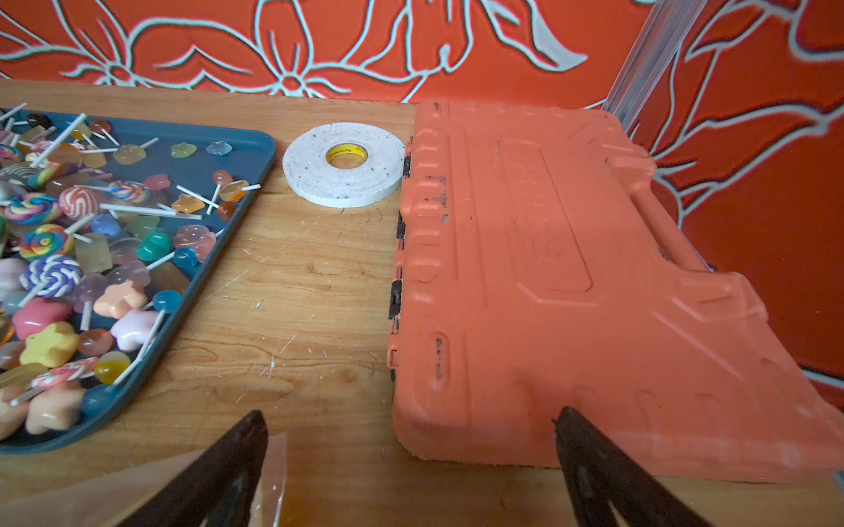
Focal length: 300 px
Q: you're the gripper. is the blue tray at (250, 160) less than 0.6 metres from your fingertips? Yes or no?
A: yes
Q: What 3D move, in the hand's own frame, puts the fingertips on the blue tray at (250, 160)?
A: left by 0.165 metres, up by 0.036 metres, forward by 0.241 metres
